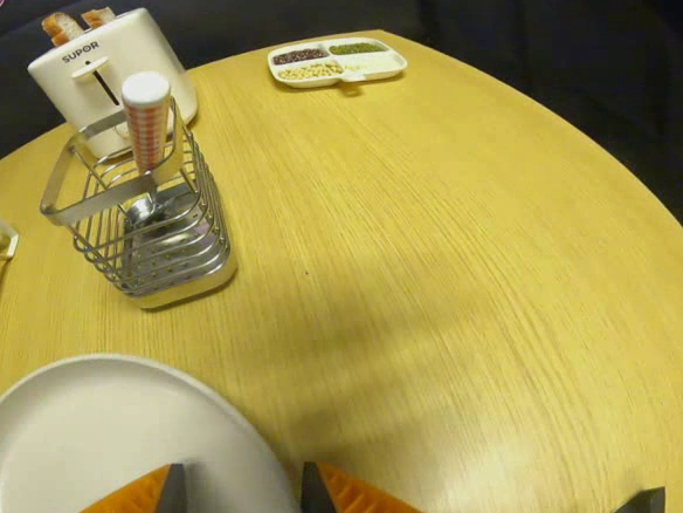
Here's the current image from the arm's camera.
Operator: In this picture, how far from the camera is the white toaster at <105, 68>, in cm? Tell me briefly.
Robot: It's 24.4 centimeters away.
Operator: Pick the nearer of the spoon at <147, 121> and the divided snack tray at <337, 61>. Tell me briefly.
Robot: The spoon.
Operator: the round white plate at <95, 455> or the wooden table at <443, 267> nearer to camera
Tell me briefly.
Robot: The round white plate sits closer.
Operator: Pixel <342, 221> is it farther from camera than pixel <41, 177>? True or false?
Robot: False.
